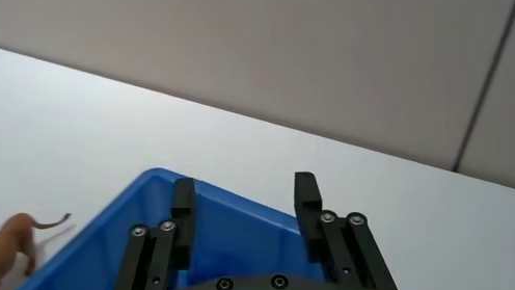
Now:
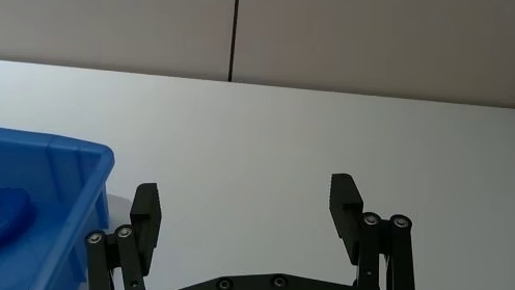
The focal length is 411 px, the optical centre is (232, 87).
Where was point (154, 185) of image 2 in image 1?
on the gripper
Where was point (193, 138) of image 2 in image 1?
[417, 238]
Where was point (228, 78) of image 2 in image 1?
[454, 167]
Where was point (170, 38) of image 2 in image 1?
[393, 114]
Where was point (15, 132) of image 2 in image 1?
[251, 203]
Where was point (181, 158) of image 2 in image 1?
[404, 260]
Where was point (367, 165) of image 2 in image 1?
out of view
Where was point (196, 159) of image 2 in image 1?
[423, 266]
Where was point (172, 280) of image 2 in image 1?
out of view
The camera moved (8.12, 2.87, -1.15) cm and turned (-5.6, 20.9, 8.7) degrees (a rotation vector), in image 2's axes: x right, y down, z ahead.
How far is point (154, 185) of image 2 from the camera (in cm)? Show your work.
In image 1: it moves with the camera, so can't triangulate
Estimated depth ≈ 16.5 cm
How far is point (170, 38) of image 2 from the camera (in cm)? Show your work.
In image 1: (393, 114)
Lens distortion: small
With the camera's turn undone = (393, 114) rotated by (5.6, -20.9, -8.7) degrees = (235, 61)
Parallax in x = 235 - 170 = 65 px
Pixels from centre = 235 - 232 = 3 px
Depth = (focal length × move right - pixels from centre × move ahead) / parallax = (411 × 8.12 - 3 × (-1.15)) / 65 = (3337.32 - (-3.45)) / 65 = 3340.77 / 65 = 51.4 cm
